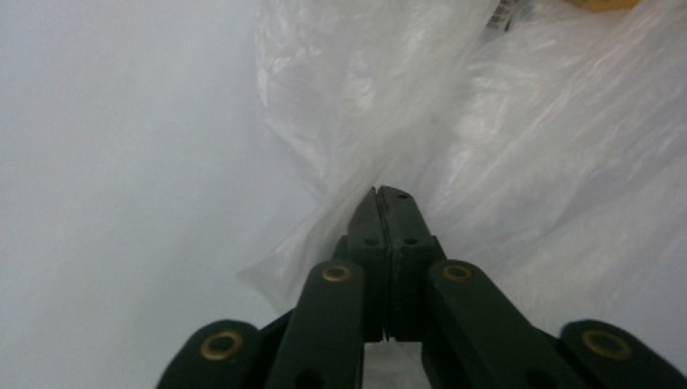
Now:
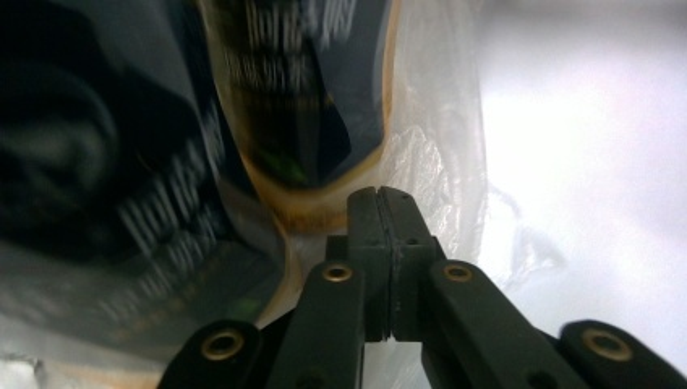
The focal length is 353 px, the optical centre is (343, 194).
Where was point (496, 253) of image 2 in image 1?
out of view
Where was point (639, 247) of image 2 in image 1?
out of view
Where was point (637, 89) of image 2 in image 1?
out of view
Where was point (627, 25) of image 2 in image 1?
out of view
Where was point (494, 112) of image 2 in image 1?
out of view
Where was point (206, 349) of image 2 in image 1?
on the gripper
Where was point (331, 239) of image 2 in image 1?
on the gripper
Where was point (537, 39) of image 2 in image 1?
out of view
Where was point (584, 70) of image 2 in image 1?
out of view
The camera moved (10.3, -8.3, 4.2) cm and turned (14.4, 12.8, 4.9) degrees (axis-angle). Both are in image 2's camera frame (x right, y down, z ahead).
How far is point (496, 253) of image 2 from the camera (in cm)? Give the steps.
Same point in image 1: out of view, so can't triangulate
Depth ≈ 13.0 cm
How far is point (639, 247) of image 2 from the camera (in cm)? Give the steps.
Same point in image 1: out of view, so can't triangulate
Depth ≈ 13.1 cm
